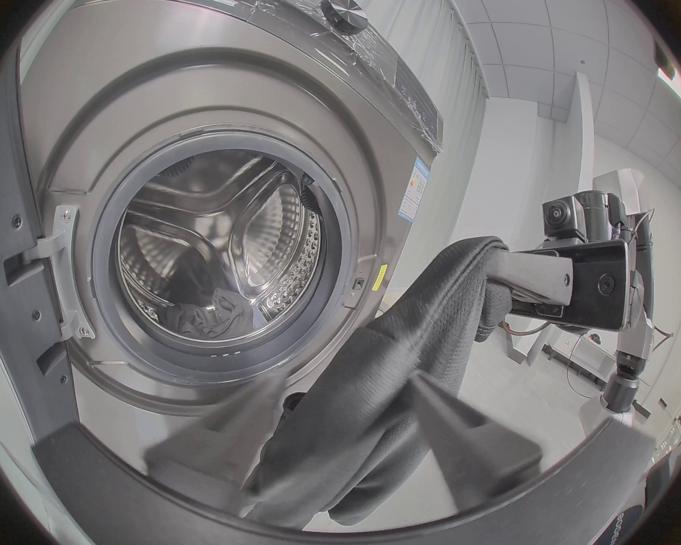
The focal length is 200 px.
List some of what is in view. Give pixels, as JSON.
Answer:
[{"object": "cloth", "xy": [400, 356]}]

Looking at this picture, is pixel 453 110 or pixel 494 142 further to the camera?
pixel 494 142

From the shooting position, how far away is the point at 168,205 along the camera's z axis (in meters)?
0.31

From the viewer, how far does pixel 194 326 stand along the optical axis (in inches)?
13.19

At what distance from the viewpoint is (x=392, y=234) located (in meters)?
0.34

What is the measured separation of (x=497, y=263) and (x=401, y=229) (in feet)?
0.96

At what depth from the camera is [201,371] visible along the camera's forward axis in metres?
0.22

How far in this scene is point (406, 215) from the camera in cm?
34.5

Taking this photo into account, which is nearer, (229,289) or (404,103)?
(404,103)

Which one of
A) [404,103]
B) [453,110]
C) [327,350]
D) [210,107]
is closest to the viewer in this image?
[210,107]

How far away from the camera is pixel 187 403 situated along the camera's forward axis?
0.683 ft

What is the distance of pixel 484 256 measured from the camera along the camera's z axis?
7.6 centimetres

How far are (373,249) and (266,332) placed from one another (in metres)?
0.24

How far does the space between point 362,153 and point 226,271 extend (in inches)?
16.51

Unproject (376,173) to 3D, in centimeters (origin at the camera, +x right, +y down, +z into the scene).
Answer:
(5.2, -14.2, 25.8)

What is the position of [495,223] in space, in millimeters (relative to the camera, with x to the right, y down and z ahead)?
(1850, -574, 1920)

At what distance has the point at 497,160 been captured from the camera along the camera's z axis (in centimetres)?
180.7

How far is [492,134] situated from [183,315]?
3314 millimetres
